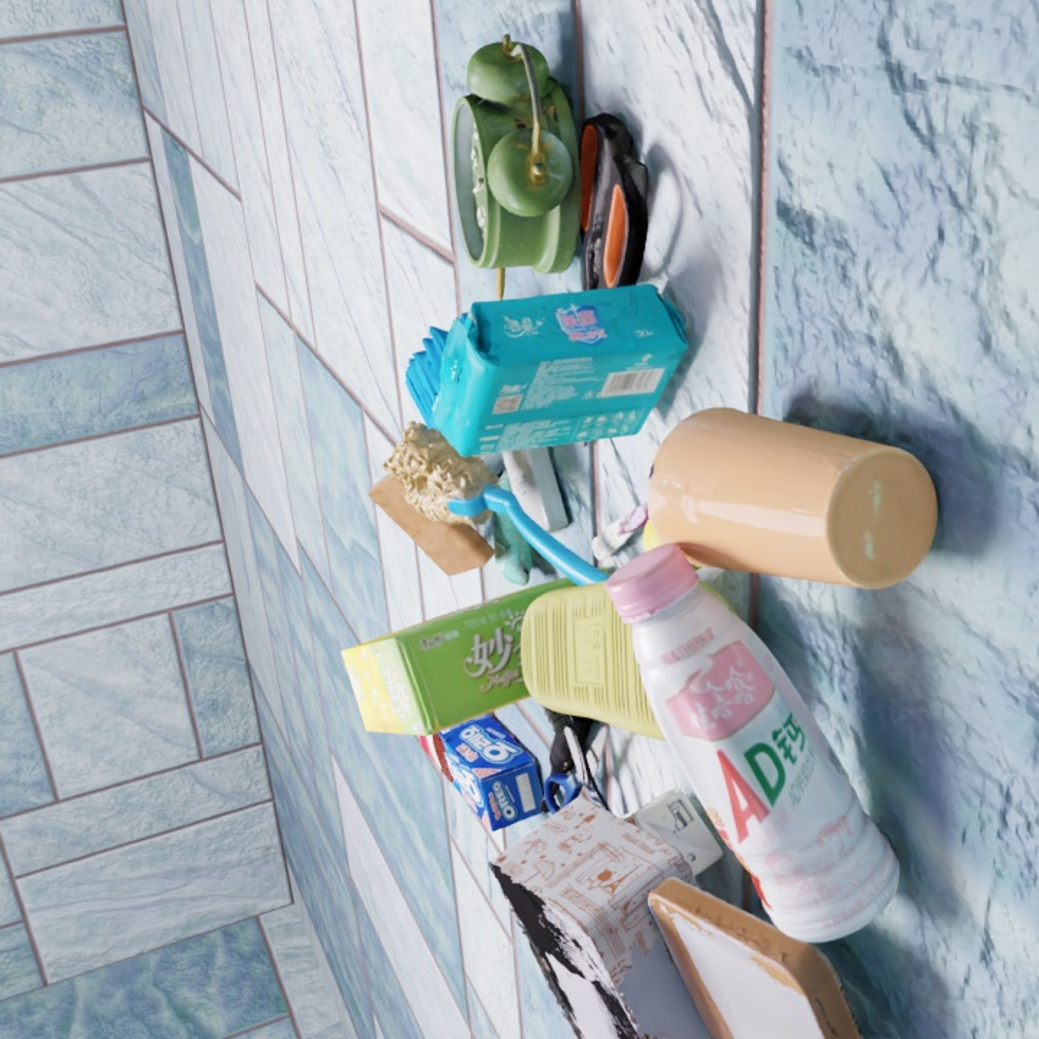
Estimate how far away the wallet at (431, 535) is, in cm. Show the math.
Endpoints: (382, 478), (477, 568)
Actual size ≈ 10.4 cm
Size in the image = √((477 − 382)² + (568 − 478)²) = 131 px
Focal length ≈ 1320 px
Distance from the camera = focal length × actual size ÷ size in the image = 1320 × 10.4 ÷ 131 = 104.8 cm
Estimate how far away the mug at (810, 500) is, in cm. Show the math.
Endpoints: (651, 469), (936, 534)
Actual size ≈ 12.9 cm
Size in the image = √((936 − 651)² + (534 − 469)²) = 292 px
Distance from the camera = focal length × actual size ÷ size in the image = 1320 × 12.9 ÷ 292 = 58.3 cm
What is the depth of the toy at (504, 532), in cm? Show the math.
Endpoints: (495, 484), (526, 585)
Actual size ≈ 8.2 cm
Size in the image = √((526 − 495)² + (585 − 484)²) = 106 px
Distance from the camera = focal length × actual size ÷ size in the image = 1320 × 8.2 ÷ 106 = 102.1 cm
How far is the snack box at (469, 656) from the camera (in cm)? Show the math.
Endpoints: (343, 661), (570, 585)
Actual size ≈ 17.3 cm
Size in the image = √((570 − 343)² + (661 − 585)²) = 239 px
Distance from the camera = focal length × actual size ÷ size in the image = 1320 × 17.3 ÷ 239 = 95.5 cm
